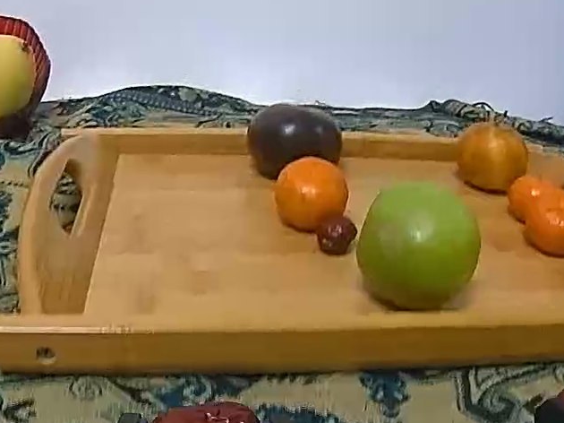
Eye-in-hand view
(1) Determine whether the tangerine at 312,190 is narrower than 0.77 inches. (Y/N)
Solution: N
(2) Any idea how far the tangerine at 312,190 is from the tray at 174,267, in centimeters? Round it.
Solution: approximately 9 centimeters
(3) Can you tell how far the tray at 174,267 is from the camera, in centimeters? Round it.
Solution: approximately 34 centimeters
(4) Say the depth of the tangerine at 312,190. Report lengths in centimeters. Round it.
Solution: approximately 36 centimeters
